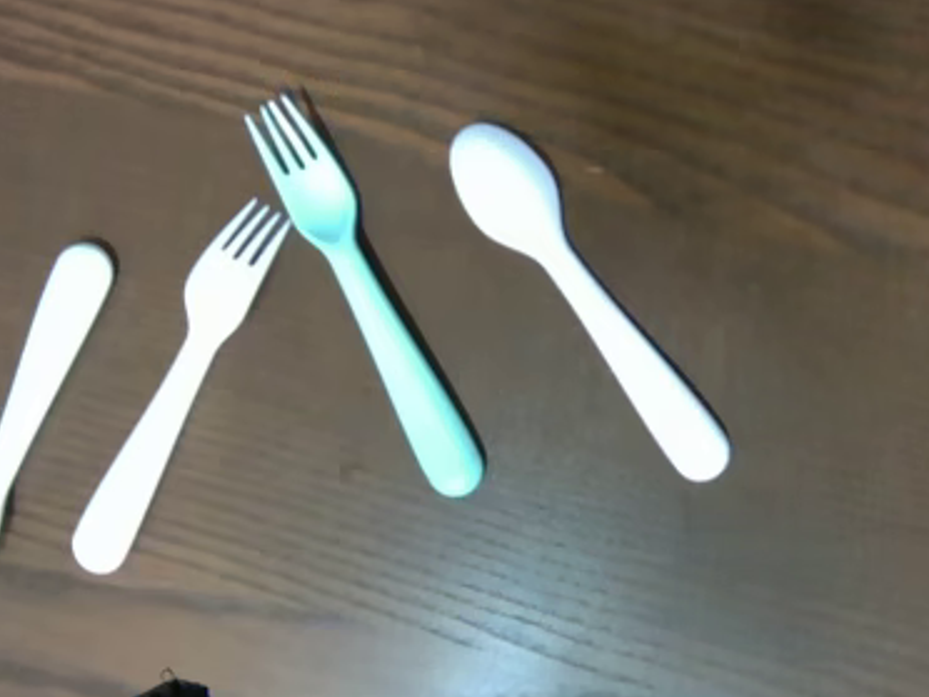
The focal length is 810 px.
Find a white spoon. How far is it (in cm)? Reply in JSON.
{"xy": [505, 178], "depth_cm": 30.2}
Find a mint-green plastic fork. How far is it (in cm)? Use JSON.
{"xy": [298, 161], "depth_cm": 30.5}
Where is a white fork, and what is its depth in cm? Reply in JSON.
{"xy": [233, 266], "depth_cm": 30.9}
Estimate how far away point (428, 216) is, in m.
0.31
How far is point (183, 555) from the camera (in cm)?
32.3
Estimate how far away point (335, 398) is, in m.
0.32
